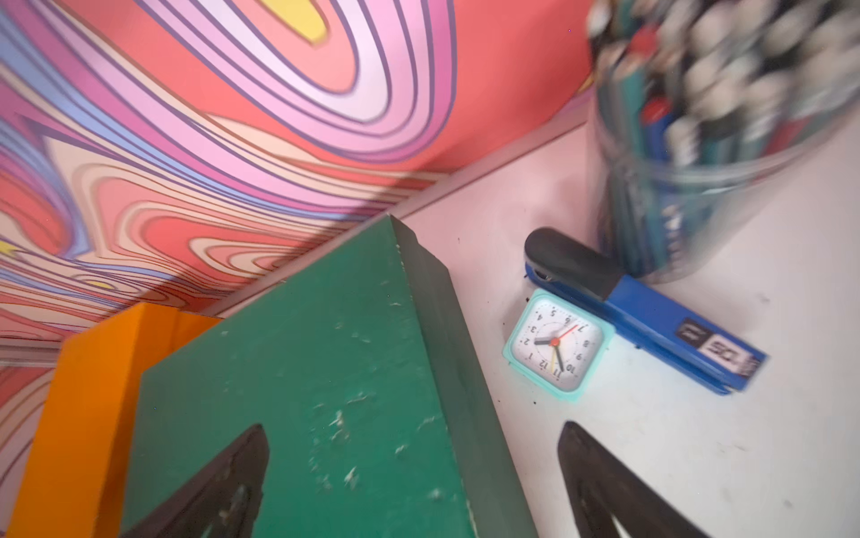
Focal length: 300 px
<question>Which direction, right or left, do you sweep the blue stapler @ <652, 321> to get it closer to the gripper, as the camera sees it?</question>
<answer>Left</answer>
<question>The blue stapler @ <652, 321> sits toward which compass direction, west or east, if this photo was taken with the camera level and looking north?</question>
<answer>East</answer>
